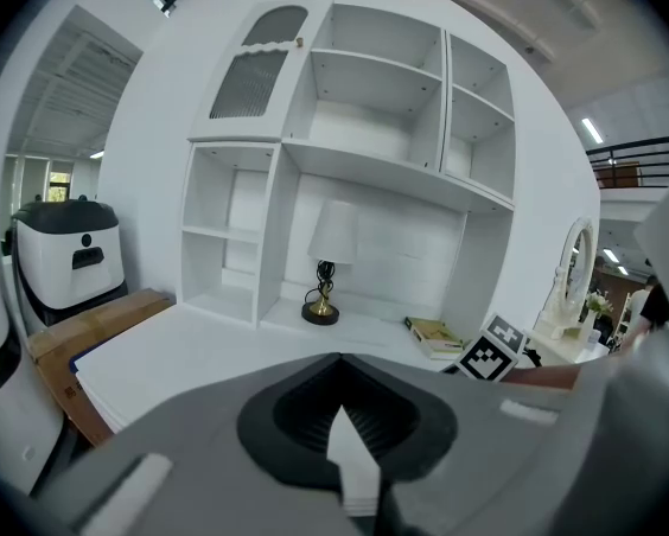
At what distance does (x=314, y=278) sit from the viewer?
2.305ft

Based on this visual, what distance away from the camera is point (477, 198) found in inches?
16.60

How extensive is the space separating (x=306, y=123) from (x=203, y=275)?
64.3 centimetres

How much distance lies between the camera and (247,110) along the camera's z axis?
34.7 centimetres

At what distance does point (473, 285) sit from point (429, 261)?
19.6cm

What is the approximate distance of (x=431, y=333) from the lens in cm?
58.1

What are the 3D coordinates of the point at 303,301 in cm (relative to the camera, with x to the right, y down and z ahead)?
(-12.4, 13.3, 69.2)

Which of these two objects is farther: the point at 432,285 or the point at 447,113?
the point at 432,285

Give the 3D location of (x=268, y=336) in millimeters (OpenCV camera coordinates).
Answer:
(-182, 189, 463)

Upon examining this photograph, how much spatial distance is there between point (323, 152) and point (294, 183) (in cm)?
20.1

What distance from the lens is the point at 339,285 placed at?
70.6 centimetres

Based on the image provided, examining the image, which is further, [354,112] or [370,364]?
[354,112]

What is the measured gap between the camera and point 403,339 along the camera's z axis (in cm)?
57.0

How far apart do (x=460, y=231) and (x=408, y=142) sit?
417mm

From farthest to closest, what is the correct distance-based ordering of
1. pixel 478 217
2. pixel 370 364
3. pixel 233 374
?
pixel 478 217 → pixel 233 374 → pixel 370 364

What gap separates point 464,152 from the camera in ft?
1.859

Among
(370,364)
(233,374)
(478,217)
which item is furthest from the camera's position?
(478,217)

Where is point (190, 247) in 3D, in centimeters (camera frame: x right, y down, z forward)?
(-45.2, -6.4, 47.4)

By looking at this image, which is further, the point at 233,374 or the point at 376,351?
the point at 376,351

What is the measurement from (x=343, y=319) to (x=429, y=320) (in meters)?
0.379

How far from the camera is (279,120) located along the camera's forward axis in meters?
0.350

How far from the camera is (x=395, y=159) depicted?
14.91 inches

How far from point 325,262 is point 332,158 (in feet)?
1.001
